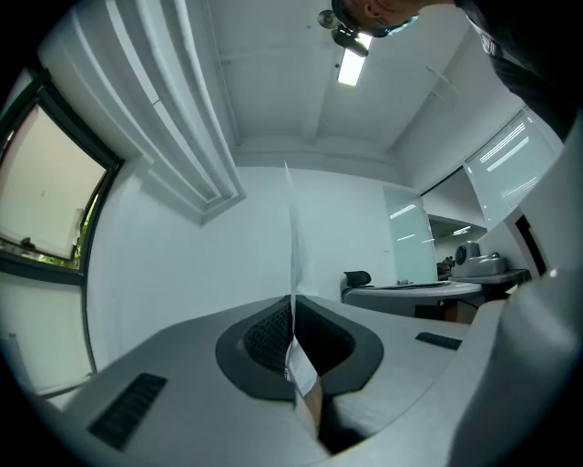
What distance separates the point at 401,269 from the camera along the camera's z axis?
5.073 ft

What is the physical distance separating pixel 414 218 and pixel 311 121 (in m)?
2.209

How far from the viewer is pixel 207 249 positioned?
1.463 meters

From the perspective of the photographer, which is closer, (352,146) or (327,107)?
(327,107)

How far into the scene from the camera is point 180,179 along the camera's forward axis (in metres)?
1.113

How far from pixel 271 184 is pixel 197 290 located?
1.593 m

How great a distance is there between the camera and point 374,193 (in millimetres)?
1847

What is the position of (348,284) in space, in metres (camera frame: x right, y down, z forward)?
(0.590, 0.568, 1.341)

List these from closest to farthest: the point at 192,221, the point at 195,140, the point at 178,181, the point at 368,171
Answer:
the point at 195,140
the point at 178,181
the point at 192,221
the point at 368,171

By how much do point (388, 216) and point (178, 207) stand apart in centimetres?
259.1

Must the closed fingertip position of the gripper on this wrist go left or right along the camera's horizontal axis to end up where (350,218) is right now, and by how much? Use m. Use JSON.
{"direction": "right", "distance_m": 0.741}

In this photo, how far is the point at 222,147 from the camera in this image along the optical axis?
94.0cm

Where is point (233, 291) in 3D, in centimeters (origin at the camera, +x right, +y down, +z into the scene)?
(-64.2, 66.7, 136.4)

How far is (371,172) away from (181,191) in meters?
2.619

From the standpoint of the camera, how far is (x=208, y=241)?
4.891ft

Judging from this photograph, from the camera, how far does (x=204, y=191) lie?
60.57 inches

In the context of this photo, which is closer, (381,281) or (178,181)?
(178,181)

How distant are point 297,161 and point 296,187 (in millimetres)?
504

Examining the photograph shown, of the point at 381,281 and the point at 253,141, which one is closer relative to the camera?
the point at 381,281

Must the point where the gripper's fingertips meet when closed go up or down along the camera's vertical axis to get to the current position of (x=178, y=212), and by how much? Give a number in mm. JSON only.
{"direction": "up", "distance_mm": 237}

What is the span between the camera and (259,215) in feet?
5.322

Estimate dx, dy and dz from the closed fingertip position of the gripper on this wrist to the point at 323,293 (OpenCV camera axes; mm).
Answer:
(340, 648, 1325)

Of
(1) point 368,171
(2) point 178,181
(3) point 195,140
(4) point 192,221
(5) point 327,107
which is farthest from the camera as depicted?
(1) point 368,171

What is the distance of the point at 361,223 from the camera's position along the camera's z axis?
5.573 ft

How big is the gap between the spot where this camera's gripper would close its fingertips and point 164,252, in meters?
1.439

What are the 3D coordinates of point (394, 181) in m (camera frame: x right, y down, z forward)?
(1.742, -0.826, 1.959)

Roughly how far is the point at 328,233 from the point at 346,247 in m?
0.286
